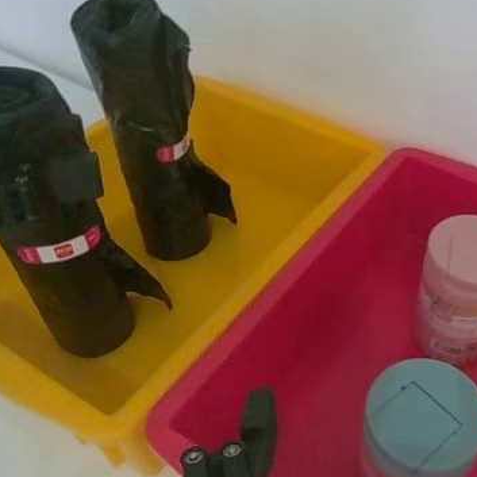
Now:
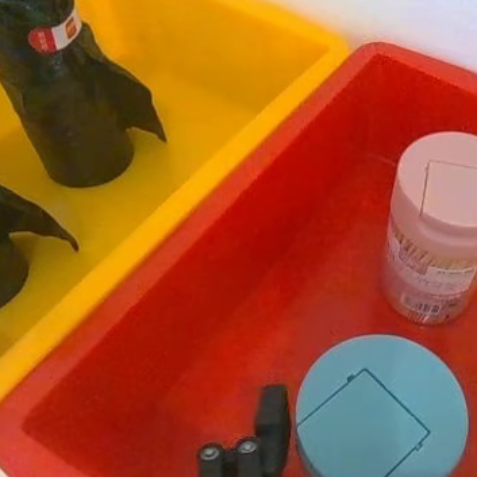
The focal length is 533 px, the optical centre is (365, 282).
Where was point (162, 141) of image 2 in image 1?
[234, 224]
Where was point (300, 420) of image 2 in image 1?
[370, 415]
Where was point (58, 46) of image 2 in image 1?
[175, 157]
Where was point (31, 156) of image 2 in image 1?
[132, 236]
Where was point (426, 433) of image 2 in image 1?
[459, 425]
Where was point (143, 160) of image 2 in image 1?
[218, 239]
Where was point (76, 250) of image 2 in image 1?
[170, 309]
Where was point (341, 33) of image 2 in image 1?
[379, 141]
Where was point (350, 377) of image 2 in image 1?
[403, 387]
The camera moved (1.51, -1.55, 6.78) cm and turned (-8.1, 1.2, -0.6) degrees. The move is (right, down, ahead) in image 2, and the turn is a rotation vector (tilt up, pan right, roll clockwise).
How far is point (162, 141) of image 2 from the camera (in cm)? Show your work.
Same point in image 1: (234, 224)
Lens distortion: small
Corrected for the turn = (234, 224) rotated by (8.1, -1.2, 0.6) degrees = (220, 144)
Shift in x = 220 - 162 = 58 px
Pixels from centre = 220 - 365 = -145 px
Depth = (focal length × move right - pixels from centre × move ahead) / shift = (533 × 1.51 - (-145) × 6.78) / 58 = (804.83 - (-983.1)) / 58 = 1787.93 / 58 = 30.8 cm
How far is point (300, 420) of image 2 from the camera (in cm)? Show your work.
Same point in image 1: (370, 415)
Lens distortion: small
Corrected for the turn = (370, 415) rotated by (8.1, -1.2, 0.6) degrees = (358, 337)
Shift in y = 337 - 420 = -83 px
Pixels from centre = 337 - 282 = 55 px
Depth = (focal length × move down - pixels from centre × move ahead) / shift = (533 × (-1.55) - 55 × 6.78) / (-83) = (-826.15 - 372.9) / (-83) = -1199.05 / (-83) = 14.4 cm
